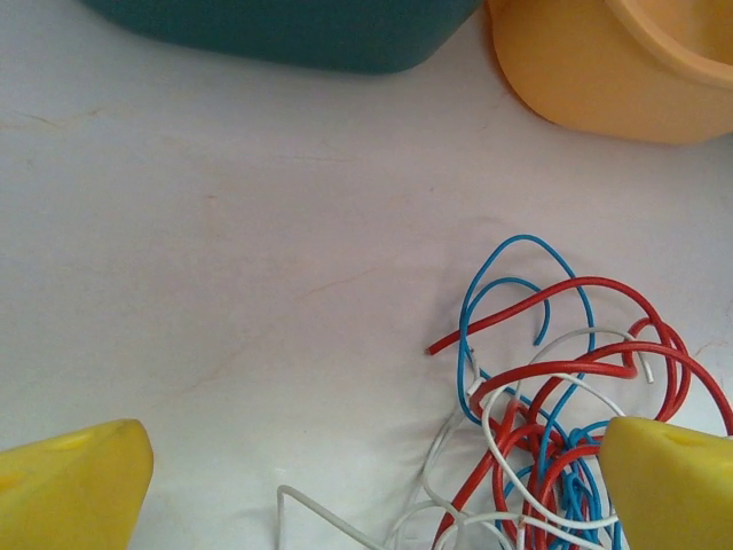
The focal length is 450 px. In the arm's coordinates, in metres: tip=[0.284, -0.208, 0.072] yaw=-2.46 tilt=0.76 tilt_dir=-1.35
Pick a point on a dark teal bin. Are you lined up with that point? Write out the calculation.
Dark teal bin: at (345, 34)
Going straight down, the gripper lands at: (307, 419)
Gap right in the image ≈ 0.001 m
Gap up in the image ≈ 0.116 m
Image right, in the arm's axes = (cos(yaw), sin(yaw)) = (cos(-2.46), sin(-2.46)) = (-0.777, -0.630)
Image up, in the arm's axes = (-sin(yaw), cos(yaw)) = (0.630, -0.777)
Move = gap right × image right + gap up × image up = 0.001 × (-0.777, -0.630) + 0.116 × (0.630, -0.777) = (0.072, -0.091) m
New position = tip + move = (0.284, -0.208) + (0.072, -0.091) = (0.356, -0.299) m
Length of the move = √(0.072² + (-0.091)²) = 0.116 m
Lined up (within 0.02 m)? 0.116 ≥ 0.02, so no
